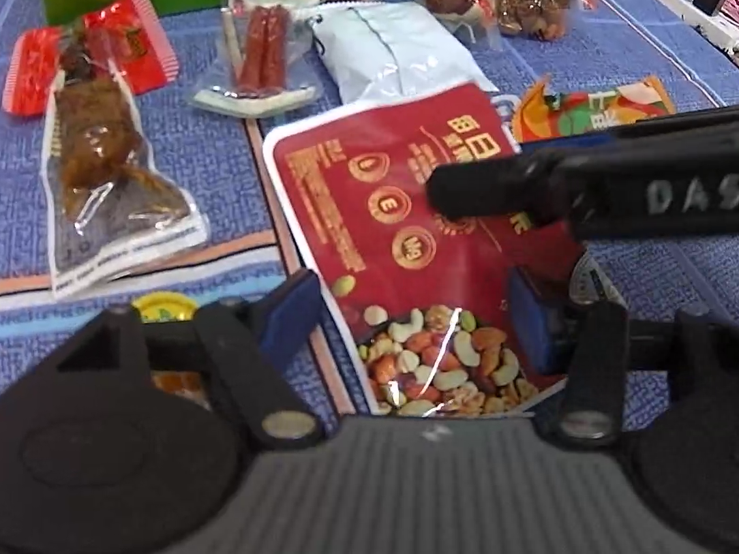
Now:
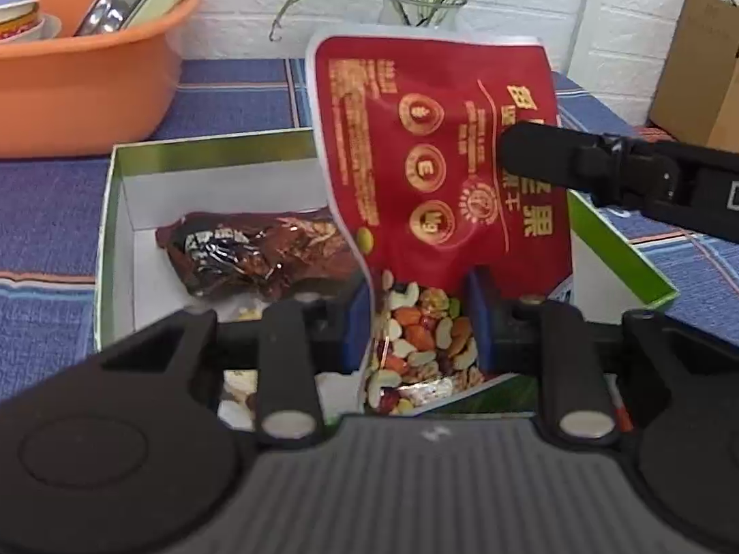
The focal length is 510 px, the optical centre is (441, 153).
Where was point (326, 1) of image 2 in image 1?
out of view
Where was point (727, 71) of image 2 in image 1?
out of view
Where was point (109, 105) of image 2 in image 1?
out of view
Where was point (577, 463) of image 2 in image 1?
on the gripper
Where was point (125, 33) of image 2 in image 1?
out of view
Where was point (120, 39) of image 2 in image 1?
out of view
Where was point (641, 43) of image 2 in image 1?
out of view
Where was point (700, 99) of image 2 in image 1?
out of view
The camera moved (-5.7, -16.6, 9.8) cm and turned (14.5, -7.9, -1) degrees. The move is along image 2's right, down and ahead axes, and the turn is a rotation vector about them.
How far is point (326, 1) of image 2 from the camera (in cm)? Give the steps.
Match in image 1: out of view, so can't triangulate
Depth by eye ≈ 61.3 cm
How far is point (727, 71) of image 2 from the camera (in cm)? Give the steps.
Match in image 1: out of view, so can't triangulate
Depth by eye ≈ 70.9 cm
